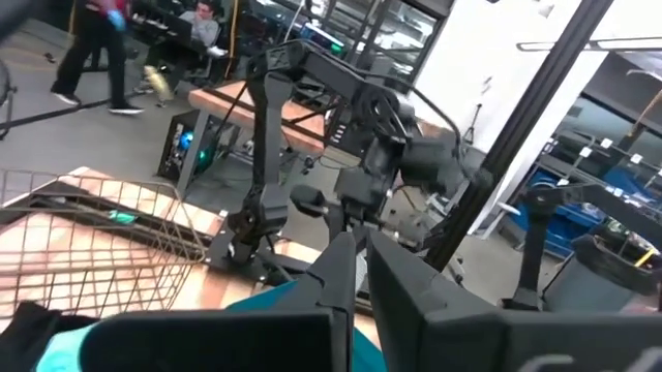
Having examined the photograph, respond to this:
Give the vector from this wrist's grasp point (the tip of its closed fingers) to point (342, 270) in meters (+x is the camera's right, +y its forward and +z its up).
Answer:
(-0.008, -0.034, 0.001)

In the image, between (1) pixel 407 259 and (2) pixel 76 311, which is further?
(2) pixel 76 311

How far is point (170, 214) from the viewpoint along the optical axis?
2.335ft

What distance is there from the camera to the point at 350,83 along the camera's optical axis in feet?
1.656

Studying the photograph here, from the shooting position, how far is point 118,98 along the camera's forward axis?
3.221 m

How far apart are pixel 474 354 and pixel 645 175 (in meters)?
6.044

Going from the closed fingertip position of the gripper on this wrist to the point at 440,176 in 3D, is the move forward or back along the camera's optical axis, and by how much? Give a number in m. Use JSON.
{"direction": "forward", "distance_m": 0.361}

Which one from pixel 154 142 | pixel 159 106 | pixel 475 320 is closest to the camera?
pixel 475 320

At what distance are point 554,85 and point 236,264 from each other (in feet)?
2.065

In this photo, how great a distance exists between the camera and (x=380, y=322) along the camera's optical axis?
8.6cm

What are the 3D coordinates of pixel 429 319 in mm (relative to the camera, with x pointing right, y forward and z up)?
(16, 57, -22)

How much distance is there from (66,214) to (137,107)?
3.263m

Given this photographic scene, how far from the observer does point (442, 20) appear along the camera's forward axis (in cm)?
453.4

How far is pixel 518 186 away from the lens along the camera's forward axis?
15.341ft

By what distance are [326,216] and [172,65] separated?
14.015 feet

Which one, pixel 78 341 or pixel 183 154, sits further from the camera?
pixel 183 154

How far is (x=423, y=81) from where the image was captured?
4.735 metres

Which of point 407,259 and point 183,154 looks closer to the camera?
point 407,259

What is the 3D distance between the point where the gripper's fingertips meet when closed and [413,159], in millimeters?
382

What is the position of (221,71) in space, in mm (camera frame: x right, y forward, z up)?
(-1332, 3994, 1407)

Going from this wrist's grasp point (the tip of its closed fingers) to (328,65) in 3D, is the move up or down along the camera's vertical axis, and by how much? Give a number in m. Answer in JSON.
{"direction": "up", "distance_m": 0.211}

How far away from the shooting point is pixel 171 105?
380.8cm

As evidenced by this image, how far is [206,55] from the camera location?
3.757 metres

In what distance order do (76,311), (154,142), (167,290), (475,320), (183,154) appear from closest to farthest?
(475,320) < (76,311) < (167,290) < (183,154) < (154,142)

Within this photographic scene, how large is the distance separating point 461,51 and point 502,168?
4.570 meters

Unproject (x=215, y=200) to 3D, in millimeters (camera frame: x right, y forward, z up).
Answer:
(-710, 2023, -71)

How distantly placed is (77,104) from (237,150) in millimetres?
1465
